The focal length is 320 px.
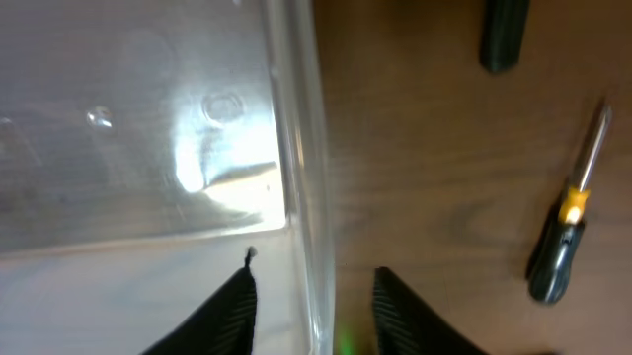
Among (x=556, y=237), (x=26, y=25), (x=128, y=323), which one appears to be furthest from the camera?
(x=128, y=323)

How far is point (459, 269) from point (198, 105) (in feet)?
0.686

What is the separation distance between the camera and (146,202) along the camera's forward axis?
0.184m

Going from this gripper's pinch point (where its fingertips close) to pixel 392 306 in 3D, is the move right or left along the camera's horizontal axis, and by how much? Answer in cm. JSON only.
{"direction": "right", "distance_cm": 1.8}

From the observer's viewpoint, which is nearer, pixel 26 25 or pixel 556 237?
pixel 26 25

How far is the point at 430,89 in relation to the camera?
0.163 m

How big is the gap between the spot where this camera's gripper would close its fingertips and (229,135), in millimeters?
101

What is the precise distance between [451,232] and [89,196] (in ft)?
0.735

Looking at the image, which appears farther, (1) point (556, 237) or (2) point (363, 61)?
(1) point (556, 237)

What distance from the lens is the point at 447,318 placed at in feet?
0.865

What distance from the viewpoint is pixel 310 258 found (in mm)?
217

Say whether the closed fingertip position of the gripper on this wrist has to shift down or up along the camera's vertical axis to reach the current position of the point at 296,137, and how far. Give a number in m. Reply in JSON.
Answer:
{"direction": "up", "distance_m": 0.055}

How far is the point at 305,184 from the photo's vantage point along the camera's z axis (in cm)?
18.7

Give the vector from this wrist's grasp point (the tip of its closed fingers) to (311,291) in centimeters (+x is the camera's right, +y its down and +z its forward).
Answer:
(-0.1, 4.9, 13.9)

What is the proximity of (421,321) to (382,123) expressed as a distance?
0.398 feet

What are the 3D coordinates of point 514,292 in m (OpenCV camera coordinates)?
(0.161, 0.093, 0.254)

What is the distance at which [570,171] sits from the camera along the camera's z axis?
196 mm

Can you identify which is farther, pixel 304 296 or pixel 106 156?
pixel 304 296

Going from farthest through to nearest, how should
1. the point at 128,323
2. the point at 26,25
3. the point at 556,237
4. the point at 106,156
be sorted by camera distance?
the point at 128,323 → the point at 556,237 → the point at 106,156 → the point at 26,25

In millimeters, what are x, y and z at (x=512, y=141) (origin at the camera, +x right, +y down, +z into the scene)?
(114, -20, 182)

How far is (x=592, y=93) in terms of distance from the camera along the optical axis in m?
0.171

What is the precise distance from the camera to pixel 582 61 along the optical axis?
16.1cm

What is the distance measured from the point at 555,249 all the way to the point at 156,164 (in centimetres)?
25.5

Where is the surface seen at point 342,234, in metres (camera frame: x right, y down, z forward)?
(0.019, 0.038, 0.208)

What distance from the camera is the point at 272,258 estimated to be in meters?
0.215

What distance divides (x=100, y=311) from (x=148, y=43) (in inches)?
7.69

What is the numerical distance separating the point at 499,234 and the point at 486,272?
0.037 m
